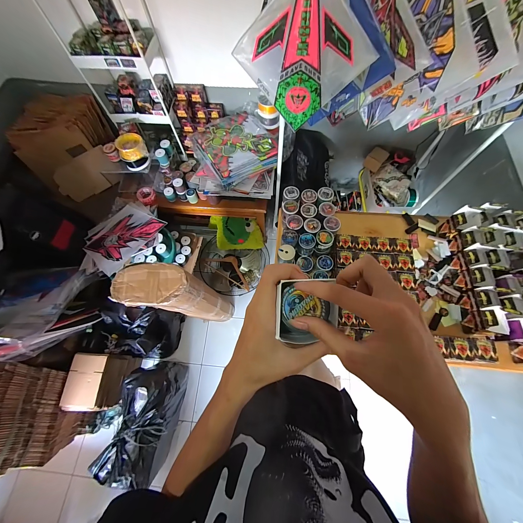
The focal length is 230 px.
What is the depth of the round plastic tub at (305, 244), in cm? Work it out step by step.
Edge pixels: (306, 232), (306, 256)
Physical size ~ 7.7 cm
Size in pixels = 256 - 232 = 24 px
Depth = focal length * physical size / size in pixels = 230 * 7.7 / 24 = 73.8 cm
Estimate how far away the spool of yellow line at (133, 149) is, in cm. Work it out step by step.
Edge pixels: (126, 133), (136, 161)
Physical size ~ 15.2 cm
Size in pixels = sqrt((136 - 126)**2 + (161 - 133)**2) = 30 px
Depth = focal length * physical size / size in pixels = 230 * 15.2 / 30 = 116.5 cm
